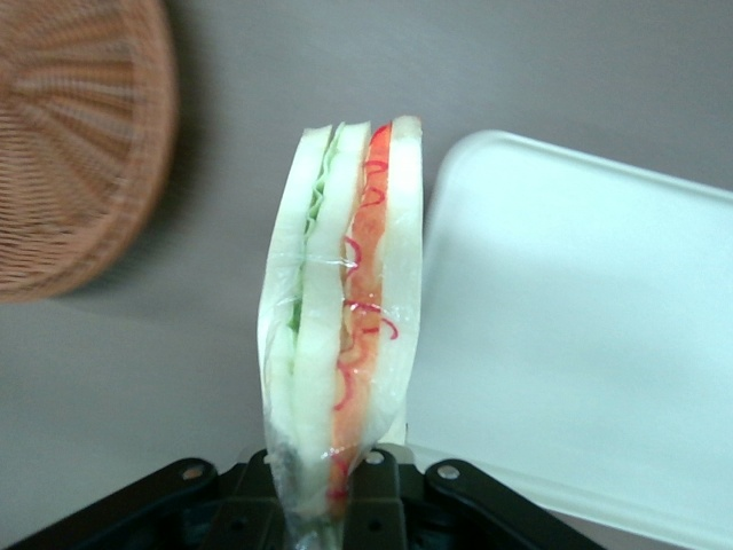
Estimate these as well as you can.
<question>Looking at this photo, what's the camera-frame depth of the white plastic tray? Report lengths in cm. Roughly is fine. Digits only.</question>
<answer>33</answer>
